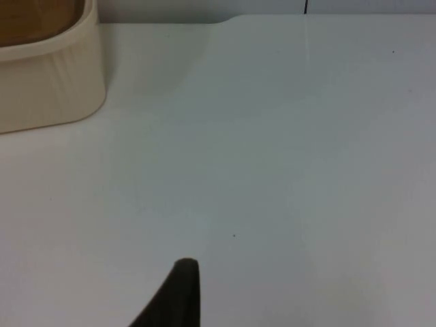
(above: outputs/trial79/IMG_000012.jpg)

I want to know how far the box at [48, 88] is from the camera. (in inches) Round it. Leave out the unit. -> 20
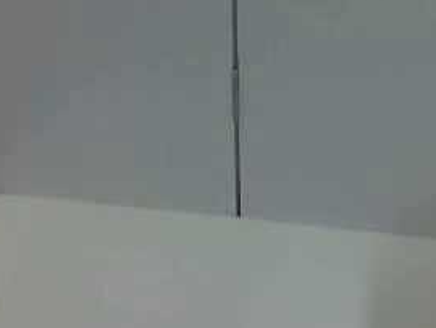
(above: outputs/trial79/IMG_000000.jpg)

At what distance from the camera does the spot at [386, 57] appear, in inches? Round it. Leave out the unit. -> 26
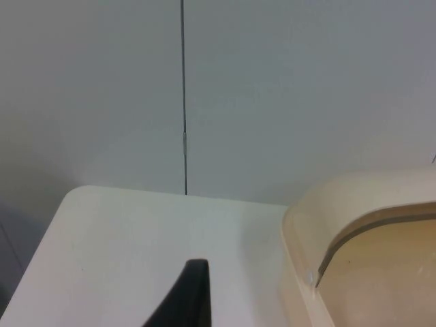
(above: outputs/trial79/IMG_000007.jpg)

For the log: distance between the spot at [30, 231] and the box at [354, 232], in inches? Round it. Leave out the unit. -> 28
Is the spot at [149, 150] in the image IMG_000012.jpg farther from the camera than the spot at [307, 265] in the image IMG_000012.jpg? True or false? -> True.
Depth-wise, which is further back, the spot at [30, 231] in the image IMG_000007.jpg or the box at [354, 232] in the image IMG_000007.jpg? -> spot at [30, 231] in the image IMG_000007.jpg
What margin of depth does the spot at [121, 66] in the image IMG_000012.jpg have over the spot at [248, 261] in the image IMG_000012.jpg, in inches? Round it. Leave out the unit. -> 9
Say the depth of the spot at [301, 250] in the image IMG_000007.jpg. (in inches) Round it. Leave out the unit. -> 20
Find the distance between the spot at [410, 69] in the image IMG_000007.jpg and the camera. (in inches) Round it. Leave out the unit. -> 22
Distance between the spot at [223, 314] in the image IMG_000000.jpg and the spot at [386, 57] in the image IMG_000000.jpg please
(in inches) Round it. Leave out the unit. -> 8
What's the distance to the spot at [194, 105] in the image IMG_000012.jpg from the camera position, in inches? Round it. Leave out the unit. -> 23
